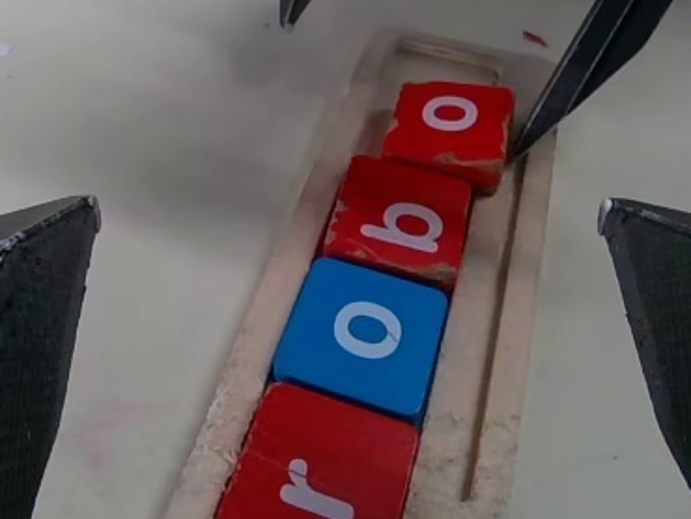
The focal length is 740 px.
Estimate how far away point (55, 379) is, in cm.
8.6
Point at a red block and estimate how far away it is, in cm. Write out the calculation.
Location: (310, 508)
Opposite edges: (238, 463), (401, 518)
Size in the image = √((401 − 238)² + (518 − 463)²) = 172 px
True size ≈ 3.0 cm
Depth = focal length × true size ÷ size in the image = 740 × 3.0 ÷ 172 = 12.9 cm
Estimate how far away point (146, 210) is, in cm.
18.4
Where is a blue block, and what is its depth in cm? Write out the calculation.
Location: (361, 340)
Opposite edges: (291, 314), (436, 359)
Size in the image = √((436 − 291)² + (359 − 314)²) = 152 px
True size ≈ 3.1 cm
Depth = focal length × true size ÷ size in the image = 740 × 3.1 ÷ 152 = 15.1 cm
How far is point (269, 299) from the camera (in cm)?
16.4
